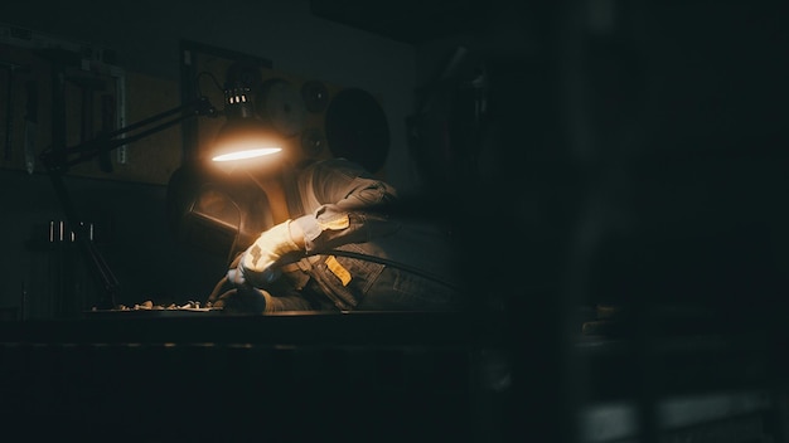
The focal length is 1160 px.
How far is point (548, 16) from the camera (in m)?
1.361
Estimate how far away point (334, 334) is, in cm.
181.5
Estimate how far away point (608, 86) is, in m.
1.371
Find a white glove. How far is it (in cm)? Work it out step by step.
Location: (264, 256)
Edges: (237, 283), (290, 220)
Span in the image = sqrt((290 - 237)^2 + (283 - 220)^2) = 82 px
True span ≈ 21.0 cm
Depth = focal length * true span / span in the image = 1160 * 21.0 / 82 = 297.1 cm
